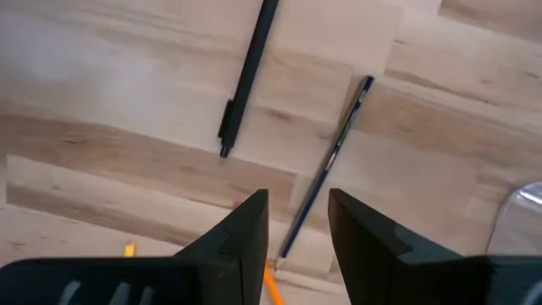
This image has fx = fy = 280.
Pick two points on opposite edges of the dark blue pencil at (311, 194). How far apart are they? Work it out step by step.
Actual size ≈ 17.4 cm
Opposite edges: (275, 268), (370, 76)
Apparent size = sqrt((370 - 275)^2 + (268 - 76)^2) = 214 px
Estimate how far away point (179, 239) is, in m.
0.232
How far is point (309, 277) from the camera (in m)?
0.238
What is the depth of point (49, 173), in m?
0.222
